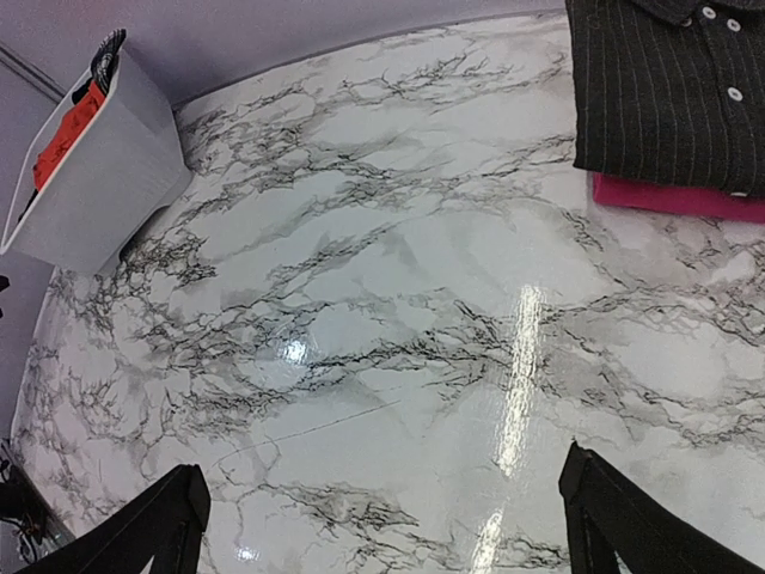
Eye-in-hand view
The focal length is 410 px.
Prompt: How far apart sideways are the gripper tips and the magenta-pink cloth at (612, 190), and in what direction?
Response: Right: 16.1 cm

Prompt: How far apart sideways are the gripper tips and the black pinstriped shirt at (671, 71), and in what direction?
Response: Right: 19.8 cm

Prompt: Quick one: depth of the black pinstriped shirt?
Response: ~19.8 cm

Prompt: How far away along the pointing direction is the magenta-pink cloth from the gripper fingertips?
Response: ~18.1 cm

